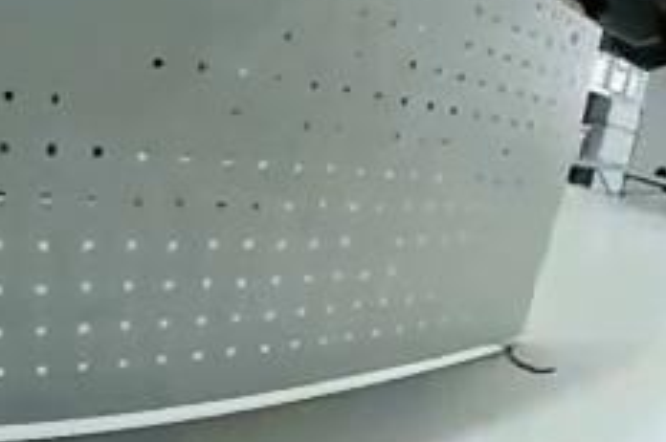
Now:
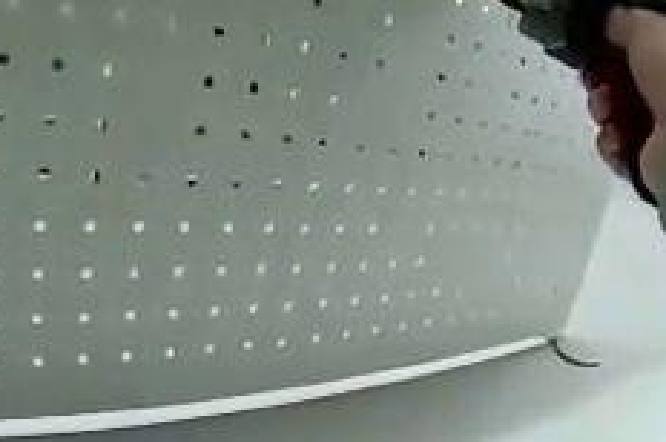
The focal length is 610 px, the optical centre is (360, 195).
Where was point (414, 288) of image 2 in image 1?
[363, 299]
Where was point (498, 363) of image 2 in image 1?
[449, 370]
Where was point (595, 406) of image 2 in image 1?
[554, 409]
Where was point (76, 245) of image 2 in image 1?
[36, 263]
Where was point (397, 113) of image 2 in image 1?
[338, 132]
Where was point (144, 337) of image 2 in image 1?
[102, 347]
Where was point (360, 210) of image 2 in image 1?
[305, 226]
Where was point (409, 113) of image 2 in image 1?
[349, 132]
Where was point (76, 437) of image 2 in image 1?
out of view
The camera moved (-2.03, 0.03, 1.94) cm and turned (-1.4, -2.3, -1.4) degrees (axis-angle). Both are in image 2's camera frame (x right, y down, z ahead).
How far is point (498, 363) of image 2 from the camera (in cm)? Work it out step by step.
Match in image 1: (449, 370)
Lens distortion: too large to triangulate
Depth by eye ~ 52.3 cm
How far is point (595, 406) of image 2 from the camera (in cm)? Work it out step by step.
Match in image 1: (554, 409)
Lens distortion: too large to triangulate
Depth by eye ~ 47.5 cm
